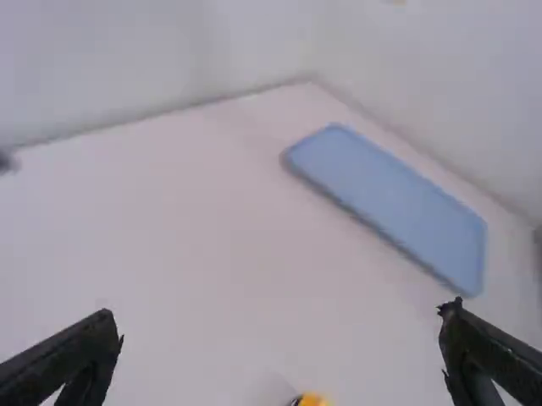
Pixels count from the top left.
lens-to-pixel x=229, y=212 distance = 16.9 inches
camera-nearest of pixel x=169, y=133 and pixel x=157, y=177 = Pixel x=157, y=177
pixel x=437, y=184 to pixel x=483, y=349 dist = 29.4 inches
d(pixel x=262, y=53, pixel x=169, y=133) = 12.1 inches
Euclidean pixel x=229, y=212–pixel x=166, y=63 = 10.2 inches
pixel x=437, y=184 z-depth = 29.4 inches
